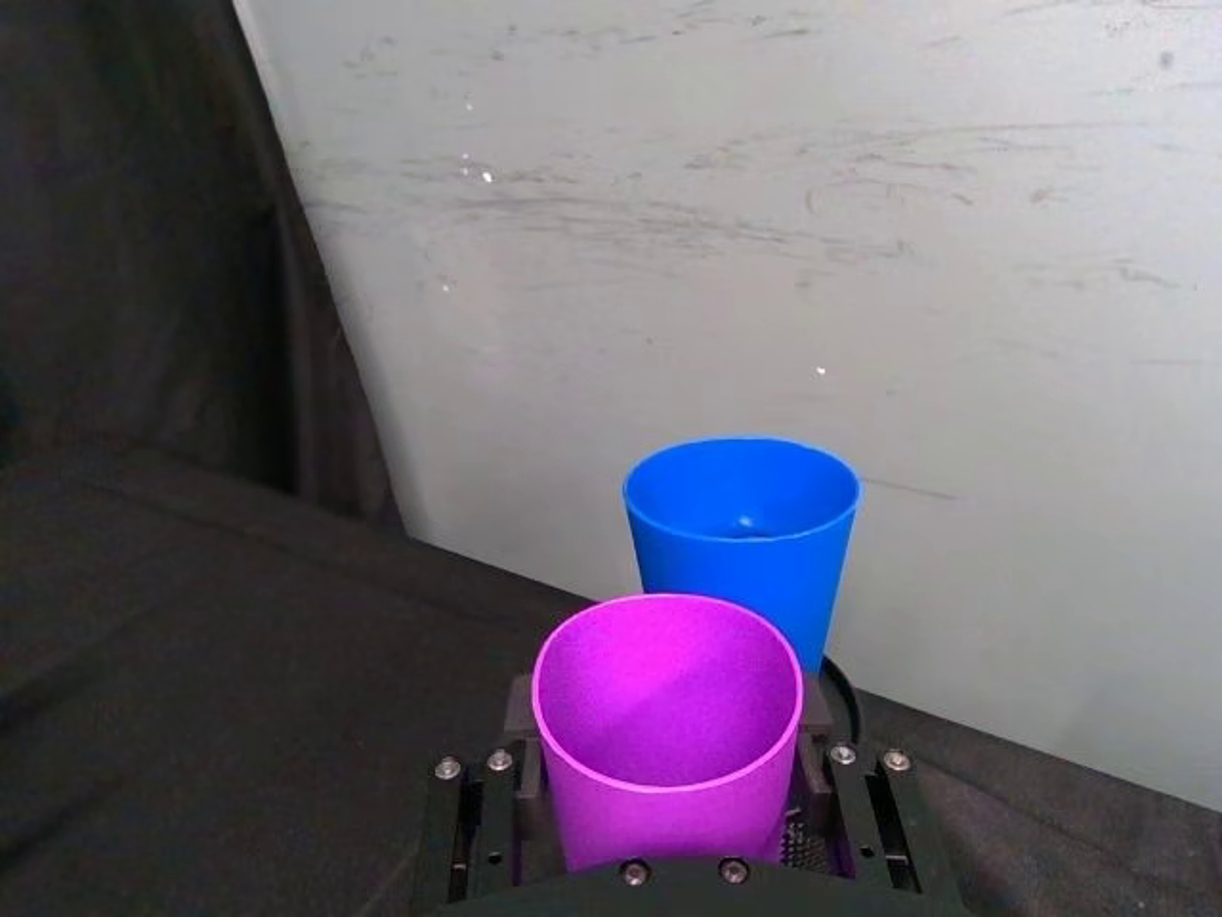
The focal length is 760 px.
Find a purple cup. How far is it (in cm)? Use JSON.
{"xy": [663, 696], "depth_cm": 16.2}
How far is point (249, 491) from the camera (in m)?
0.586
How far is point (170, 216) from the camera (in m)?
0.716
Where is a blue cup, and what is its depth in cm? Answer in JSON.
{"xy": [739, 520], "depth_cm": 23.0}
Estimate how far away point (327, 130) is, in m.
0.773
